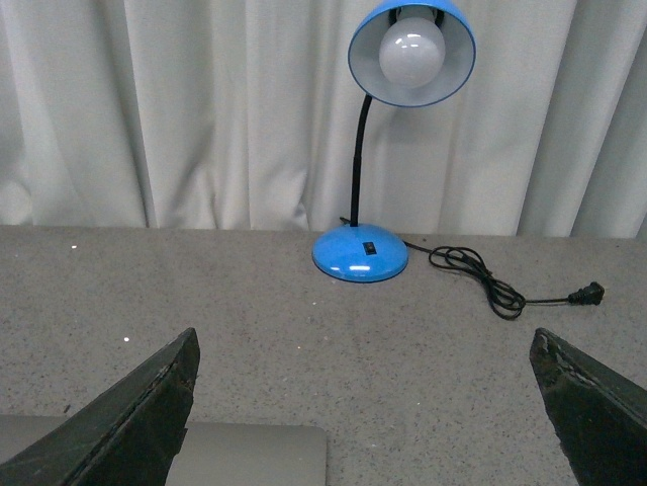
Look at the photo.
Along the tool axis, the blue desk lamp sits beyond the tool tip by 0.323 meters.
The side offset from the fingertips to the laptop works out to 0.082 meters left.
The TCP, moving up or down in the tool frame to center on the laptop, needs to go 0.238 meters down.
